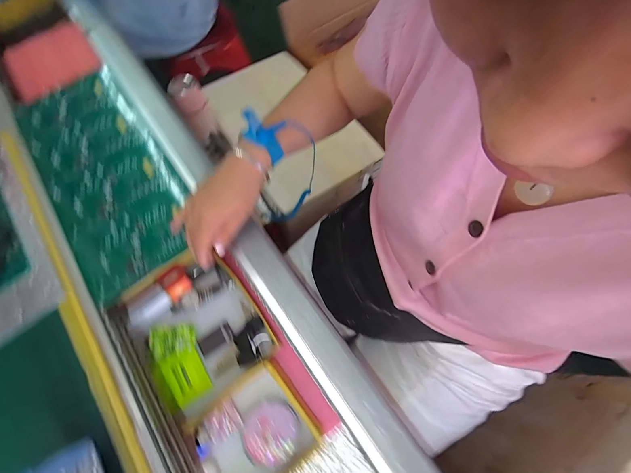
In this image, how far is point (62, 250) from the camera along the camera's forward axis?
38.4 cm

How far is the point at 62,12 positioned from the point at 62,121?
465mm

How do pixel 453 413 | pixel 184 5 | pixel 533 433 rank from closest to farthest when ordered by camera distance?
pixel 453 413 < pixel 533 433 < pixel 184 5

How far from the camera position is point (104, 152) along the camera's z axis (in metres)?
0.45

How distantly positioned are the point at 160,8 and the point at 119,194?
0.72 m

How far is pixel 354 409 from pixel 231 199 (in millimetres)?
260

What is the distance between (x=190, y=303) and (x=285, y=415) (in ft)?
0.66

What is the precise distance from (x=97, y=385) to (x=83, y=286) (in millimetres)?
127

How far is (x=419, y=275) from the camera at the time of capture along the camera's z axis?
1.090ft

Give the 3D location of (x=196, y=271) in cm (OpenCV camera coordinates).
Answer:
(-18.6, 5.5, 46.8)

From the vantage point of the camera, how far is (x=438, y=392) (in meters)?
0.44

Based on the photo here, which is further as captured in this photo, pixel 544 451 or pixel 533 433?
pixel 533 433

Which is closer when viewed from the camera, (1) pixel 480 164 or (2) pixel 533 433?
(1) pixel 480 164

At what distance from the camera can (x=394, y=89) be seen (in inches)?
11.08

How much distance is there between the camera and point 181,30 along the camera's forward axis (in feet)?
2.98

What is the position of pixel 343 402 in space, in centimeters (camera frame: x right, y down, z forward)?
(2.9, 17.0, 30.5)

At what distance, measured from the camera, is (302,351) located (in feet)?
1.08

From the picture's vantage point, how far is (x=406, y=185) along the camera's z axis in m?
0.31

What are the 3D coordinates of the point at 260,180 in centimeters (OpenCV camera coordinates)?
(-6.5, -6.6, 35.2)

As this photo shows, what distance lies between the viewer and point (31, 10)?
0.68m

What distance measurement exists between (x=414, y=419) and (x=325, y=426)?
0.15m

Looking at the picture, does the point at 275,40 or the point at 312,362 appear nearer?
the point at 312,362

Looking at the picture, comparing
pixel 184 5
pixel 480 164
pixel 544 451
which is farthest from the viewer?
pixel 184 5
